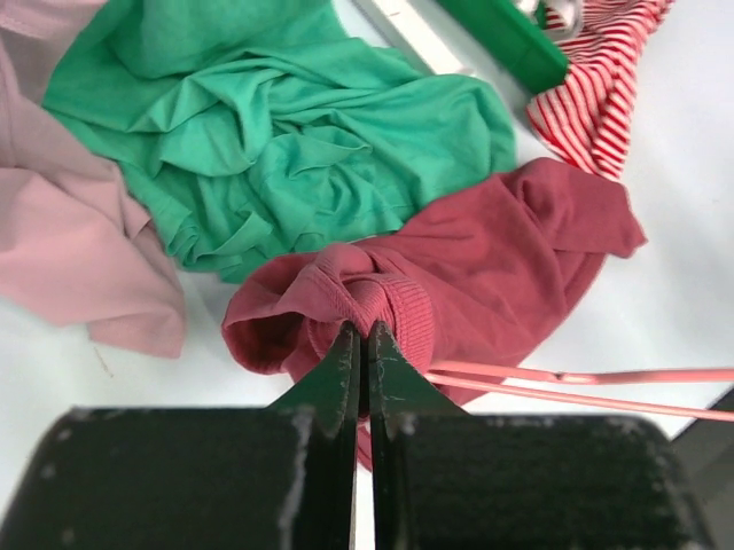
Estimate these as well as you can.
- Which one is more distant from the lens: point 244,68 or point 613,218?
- Point 613,218.
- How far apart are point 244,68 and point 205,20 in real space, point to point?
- 61 mm.
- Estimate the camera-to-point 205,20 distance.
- 265 mm.
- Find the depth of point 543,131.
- 428 mm.
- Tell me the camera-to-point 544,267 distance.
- 377 mm.
